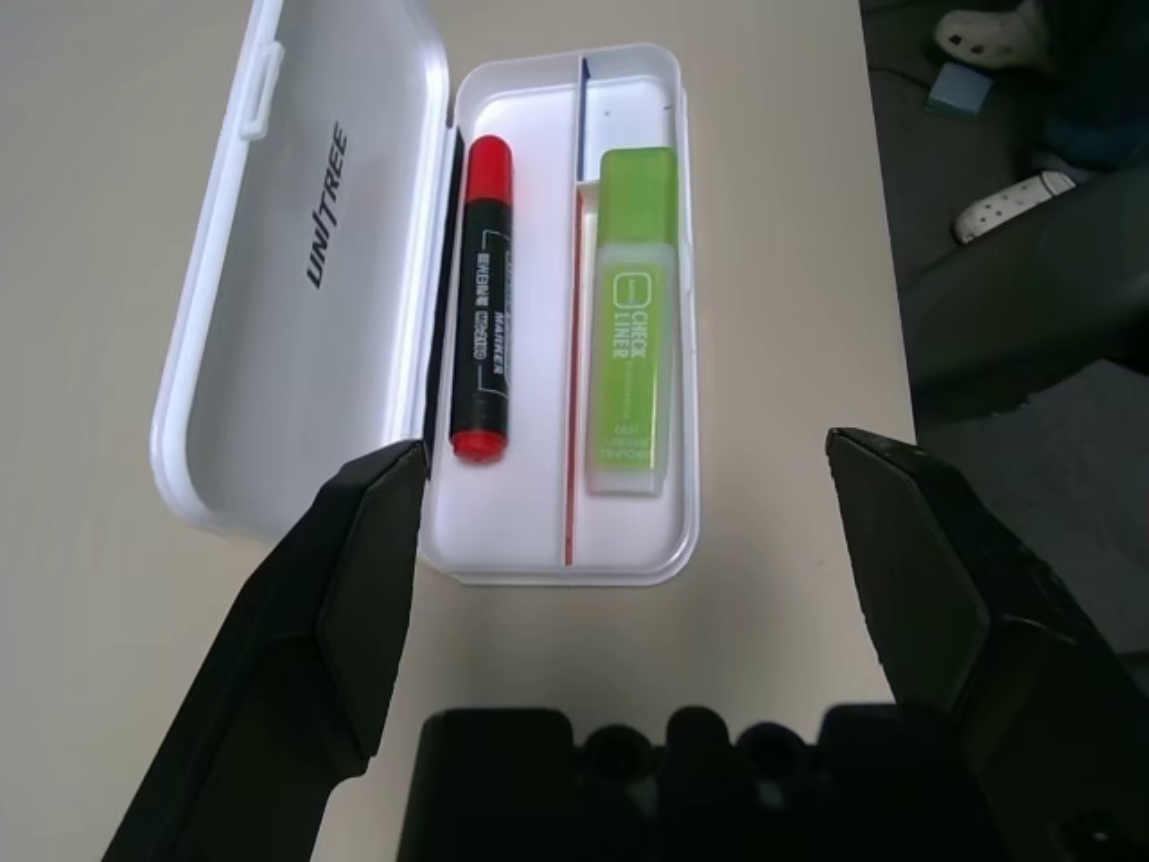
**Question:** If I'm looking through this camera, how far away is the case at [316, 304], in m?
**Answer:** 0.195 m.

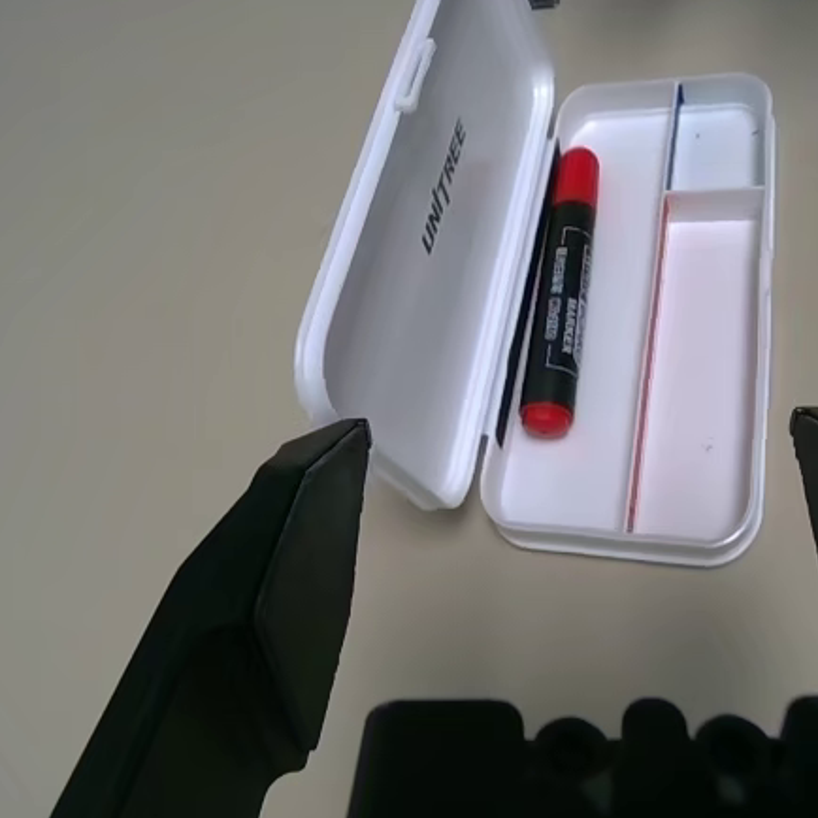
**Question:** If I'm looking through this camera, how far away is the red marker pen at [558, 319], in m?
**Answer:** 0.259 m.

